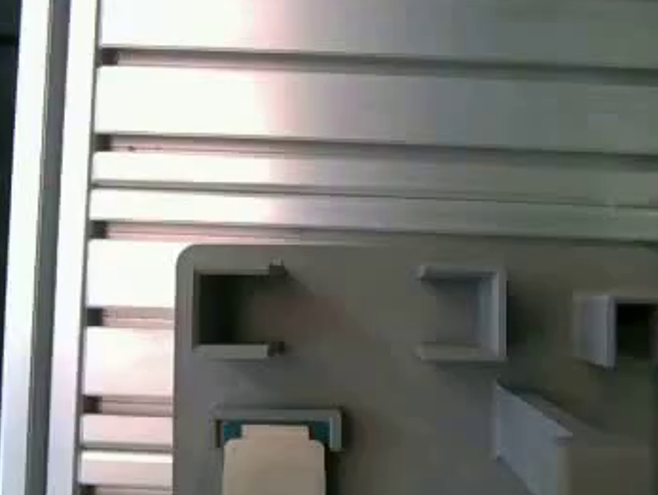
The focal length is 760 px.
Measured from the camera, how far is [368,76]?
1.142ft

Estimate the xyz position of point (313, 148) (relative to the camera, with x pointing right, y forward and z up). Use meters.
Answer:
(-0.007, 0.348, 0.045)

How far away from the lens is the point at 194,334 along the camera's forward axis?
0.299 m

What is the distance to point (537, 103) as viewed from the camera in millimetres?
342

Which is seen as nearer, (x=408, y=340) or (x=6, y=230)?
(x=408, y=340)

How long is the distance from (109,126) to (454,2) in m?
0.169

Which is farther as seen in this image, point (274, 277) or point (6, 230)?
point (6, 230)

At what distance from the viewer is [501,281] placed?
0.292 meters

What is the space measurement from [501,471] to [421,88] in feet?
0.578

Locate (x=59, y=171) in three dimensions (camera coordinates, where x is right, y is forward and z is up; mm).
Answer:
(-125, 358, 35)

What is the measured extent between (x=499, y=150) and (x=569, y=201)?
0.130 ft

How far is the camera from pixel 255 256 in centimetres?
30.8

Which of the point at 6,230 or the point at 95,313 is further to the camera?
the point at 6,230

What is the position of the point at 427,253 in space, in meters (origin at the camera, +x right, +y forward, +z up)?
(0.044, 0.335, -0.003)

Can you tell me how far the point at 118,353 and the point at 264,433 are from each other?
80 mm

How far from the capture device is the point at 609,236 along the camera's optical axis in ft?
1.103

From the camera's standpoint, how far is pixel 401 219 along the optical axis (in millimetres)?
343

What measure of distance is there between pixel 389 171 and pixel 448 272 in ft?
0.226

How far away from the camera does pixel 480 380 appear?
1.079ft

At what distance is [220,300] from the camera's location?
0.329 m
